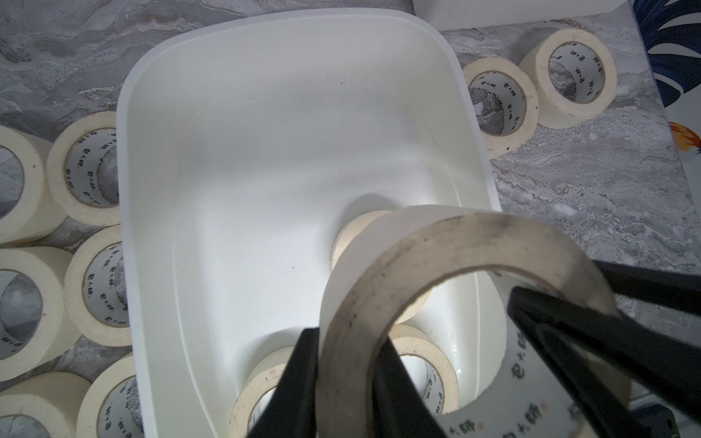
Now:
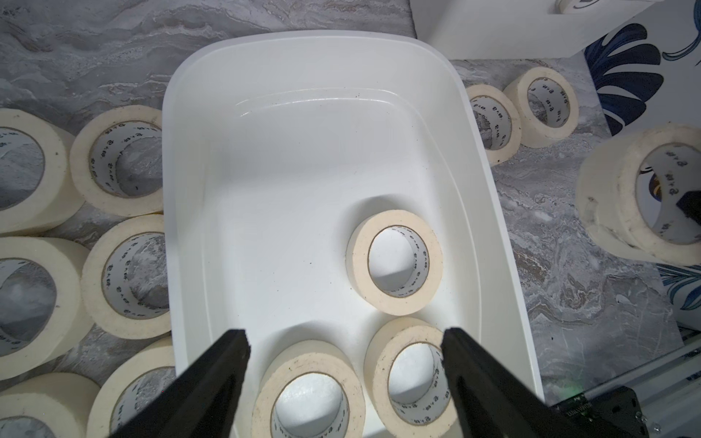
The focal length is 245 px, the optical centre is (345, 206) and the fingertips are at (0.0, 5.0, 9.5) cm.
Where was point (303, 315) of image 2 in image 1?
[285, 320]
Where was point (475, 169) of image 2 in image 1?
[471, 162]
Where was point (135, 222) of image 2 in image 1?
[110, 232]
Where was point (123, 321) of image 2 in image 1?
[104, 329]
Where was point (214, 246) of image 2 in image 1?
[190, 250]
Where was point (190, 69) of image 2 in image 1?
[145, 68]
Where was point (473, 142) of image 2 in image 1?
[469, 128]
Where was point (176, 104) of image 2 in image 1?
[130, 108]
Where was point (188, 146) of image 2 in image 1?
[151, 152]
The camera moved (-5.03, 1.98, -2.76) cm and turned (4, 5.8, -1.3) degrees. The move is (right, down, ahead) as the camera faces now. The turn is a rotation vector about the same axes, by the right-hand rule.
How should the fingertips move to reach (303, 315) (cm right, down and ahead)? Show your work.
Match in image 1: (285, 320)
Lens distortion: small
Corrected for the turn = (285, 320) rotated by (-4, -5.8, 1.3) degrees = (252, 344)
Disparity in x = 252 - 303 = -51 px
Pixels from centre = 252 - 345 = -93 px
Depth = (focal length * move right - pixels from centre * move ahead) / disparity = (245 * (-5.03) - (-93) * (-2.76)) / (-51) = (-1232.35 - 256.68) / (-51) = -1489.03 / (-51) = 29.2 cm
Right of the camera: about -5.0 cm
Down from the camera: about 12.2 cm
From the fingertips = (right, down, depth) - fingertips = (-5.0, 12.2, 29.2) - (0.0, 5.0, 9.5) = (-5.0, 7.2, 19.7) cm
Is that point where the fingertips would close? no
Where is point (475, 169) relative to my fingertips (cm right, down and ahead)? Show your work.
Match in image 1: (471, 162)
Lens distortion: small
Corrected for the turn = (471, 162) rotated by (-4, -5.8, 1.3) degrees = (441, 183)
Disparity in x = 441 - 475 = -34 px
Pixels from centre = 441 - 345 = 96 px
Depth = (focal length * move right - pixels from centre * move ahead) / disparity = (245 * (-5.03) - 96 * (-2.76)) / (-34) = (-1232.35 - (-264.96)) / (-34) = -967.39 / (-34) = 28.5 cm
Right of the camera: about 15.2 cm
Down from the camera: about -3.9 cm
From the fingertips = (right, down, depth) - fingertips = (15.2, -3.9, 28.5) - (0.0, 5.0, 9.5) = (15.2, -8.9, 19.0) cm
Is that point where the fingertips would close? no
